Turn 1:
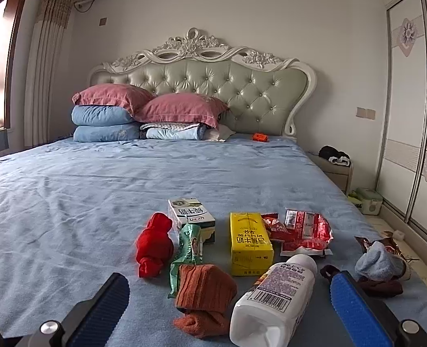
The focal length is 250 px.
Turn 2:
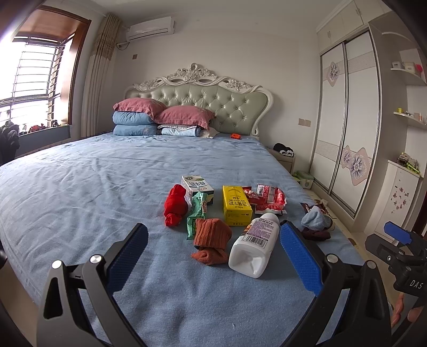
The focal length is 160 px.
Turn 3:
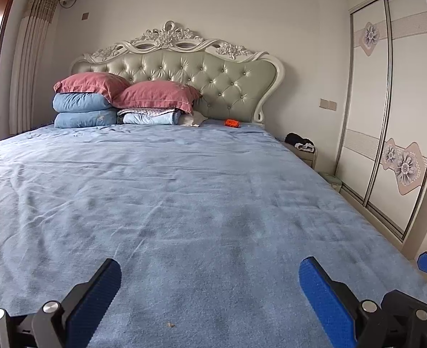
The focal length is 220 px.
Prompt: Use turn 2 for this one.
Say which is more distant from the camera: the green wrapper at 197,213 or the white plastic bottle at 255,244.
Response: The green wrapper

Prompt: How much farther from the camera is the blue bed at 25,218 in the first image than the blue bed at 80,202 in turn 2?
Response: 0.11 m

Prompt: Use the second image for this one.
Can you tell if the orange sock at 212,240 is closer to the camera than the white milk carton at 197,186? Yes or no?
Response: Yes

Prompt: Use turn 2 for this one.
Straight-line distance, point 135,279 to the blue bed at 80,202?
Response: 0.28 m

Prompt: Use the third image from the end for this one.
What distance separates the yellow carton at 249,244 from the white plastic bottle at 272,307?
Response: 0.13 m

